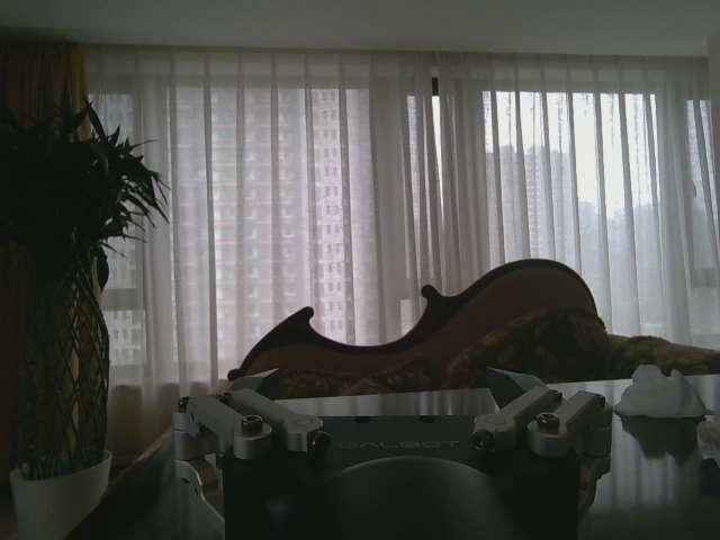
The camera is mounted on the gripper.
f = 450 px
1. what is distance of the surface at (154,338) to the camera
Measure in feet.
7.9 ft
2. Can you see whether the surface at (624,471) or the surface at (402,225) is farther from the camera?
the surface at (402,225)
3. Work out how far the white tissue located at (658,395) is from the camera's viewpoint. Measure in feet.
1.9 ft
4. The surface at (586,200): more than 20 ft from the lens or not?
no
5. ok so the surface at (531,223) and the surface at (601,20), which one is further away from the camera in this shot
the surface at (531,223)
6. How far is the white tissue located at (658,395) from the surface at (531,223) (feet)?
7.4 ft
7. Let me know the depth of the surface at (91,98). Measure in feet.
7.8 ft
